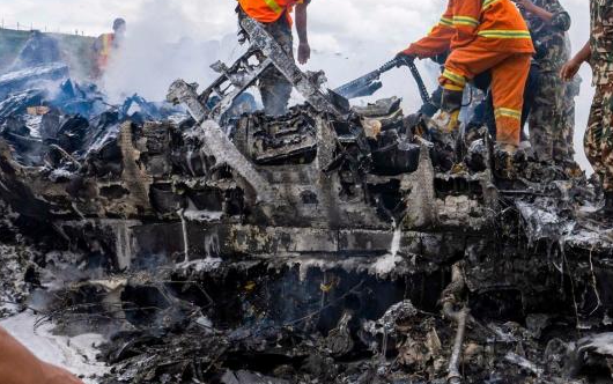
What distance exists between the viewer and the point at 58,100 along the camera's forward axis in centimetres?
1009

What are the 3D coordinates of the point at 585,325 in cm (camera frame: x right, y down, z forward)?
(171, 82, 436)

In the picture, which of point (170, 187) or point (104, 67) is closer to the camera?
point (170, 187)

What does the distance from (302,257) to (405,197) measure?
0.90 meters

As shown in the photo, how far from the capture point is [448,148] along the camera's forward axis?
17.8ft

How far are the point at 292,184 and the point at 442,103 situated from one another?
6.48ft

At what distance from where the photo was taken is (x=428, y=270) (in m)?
4.84

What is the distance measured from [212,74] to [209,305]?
2459 millimetres

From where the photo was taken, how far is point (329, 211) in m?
5.25

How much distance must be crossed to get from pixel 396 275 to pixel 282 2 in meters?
3.62

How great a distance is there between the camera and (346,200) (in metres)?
5.18

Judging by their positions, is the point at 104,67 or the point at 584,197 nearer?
the point at 584,197

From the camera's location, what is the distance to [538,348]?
174 inches

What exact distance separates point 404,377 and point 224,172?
7.58 feet

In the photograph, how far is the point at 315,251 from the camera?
5.31m

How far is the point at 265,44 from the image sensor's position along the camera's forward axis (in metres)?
6.71

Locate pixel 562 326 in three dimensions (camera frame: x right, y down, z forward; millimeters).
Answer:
(1625, 854, 4538)

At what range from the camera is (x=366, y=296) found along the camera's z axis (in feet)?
16.8

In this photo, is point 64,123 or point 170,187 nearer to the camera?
point 170,187

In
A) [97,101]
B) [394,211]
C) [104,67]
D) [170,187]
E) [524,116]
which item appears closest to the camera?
[394,211]

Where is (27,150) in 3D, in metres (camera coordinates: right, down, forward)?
(-2.57, -0.41, 7.40)

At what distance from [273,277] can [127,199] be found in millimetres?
1612

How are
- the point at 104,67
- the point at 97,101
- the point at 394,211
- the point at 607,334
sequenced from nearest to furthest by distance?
the point at 607,334, the point at 394,211, the point at 97,101, the point at 104,67
